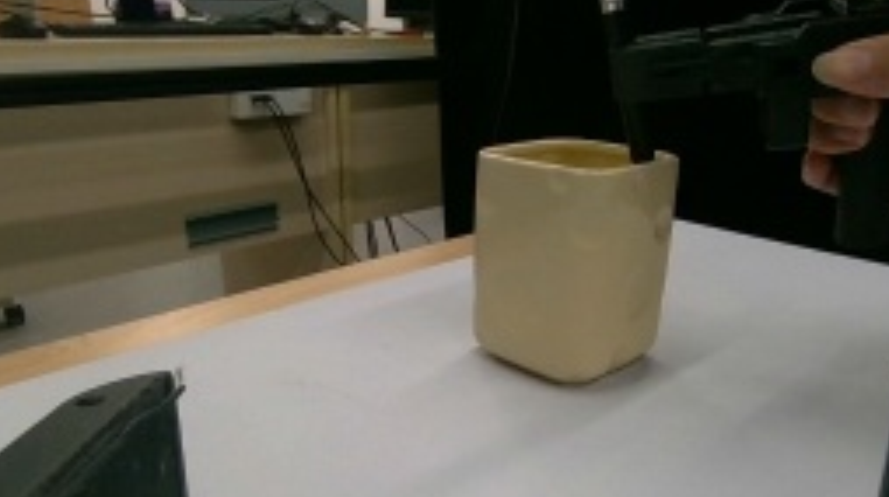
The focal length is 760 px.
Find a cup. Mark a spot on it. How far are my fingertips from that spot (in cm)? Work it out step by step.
Where the fingertips would meet: at (513, 407), depth ≈ 11.4 cm
Cup: at (575, 208), depth ≈ 34.3 cm
Forward = object depth − fingertip depth = 34.3 − 11.4 = 22.9 cm
Right of the fingertips ≈ 4.7 cm
Down from the fingertips ≈ -7.5 cm
Distance = √(forward² + right² + down²) = √(22.9² + 4.7² + (-7.5)²) = 24.6 cm
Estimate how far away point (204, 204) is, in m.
1.536
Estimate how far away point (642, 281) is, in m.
0.381
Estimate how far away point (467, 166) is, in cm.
156.3
